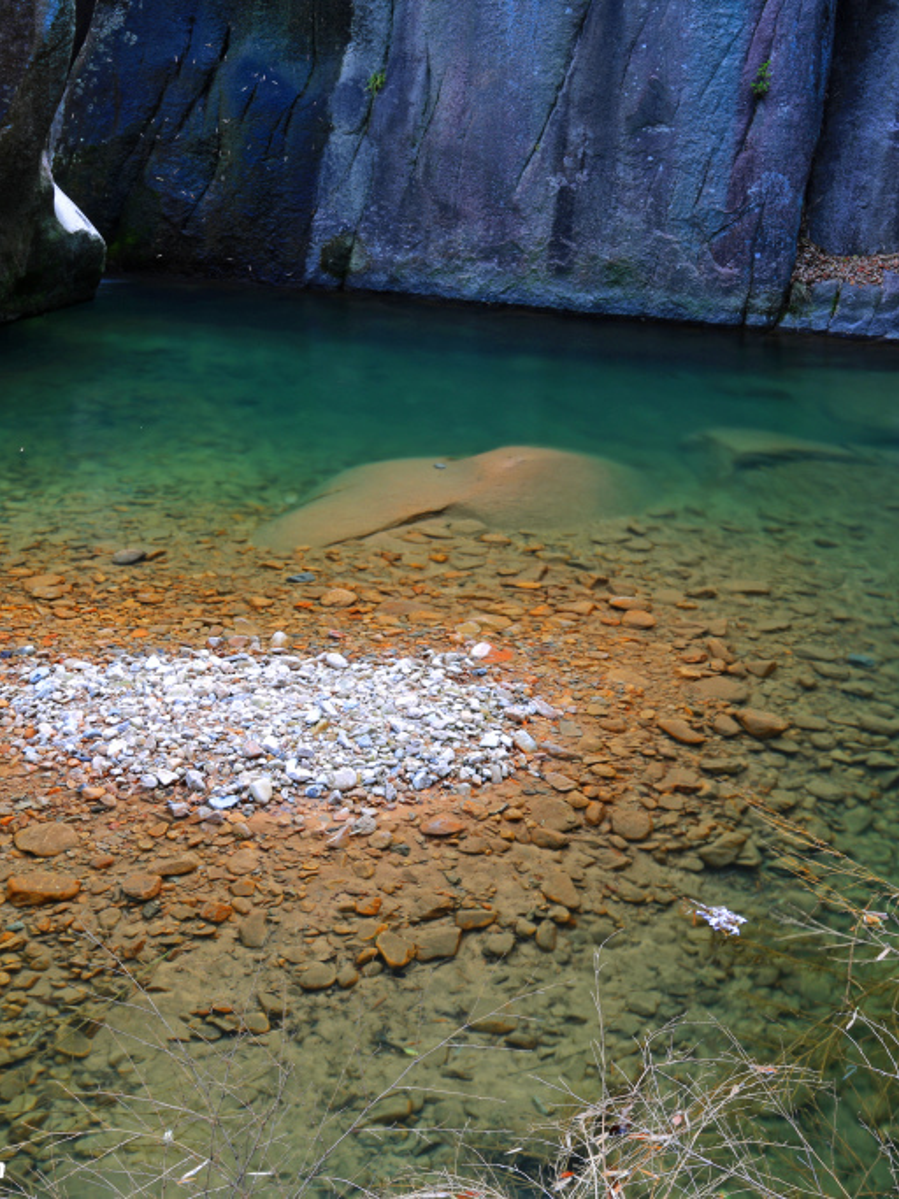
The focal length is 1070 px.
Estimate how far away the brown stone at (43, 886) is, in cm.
323.6
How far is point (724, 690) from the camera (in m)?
4.617
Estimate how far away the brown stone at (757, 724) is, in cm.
438.7
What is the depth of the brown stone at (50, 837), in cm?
343.2
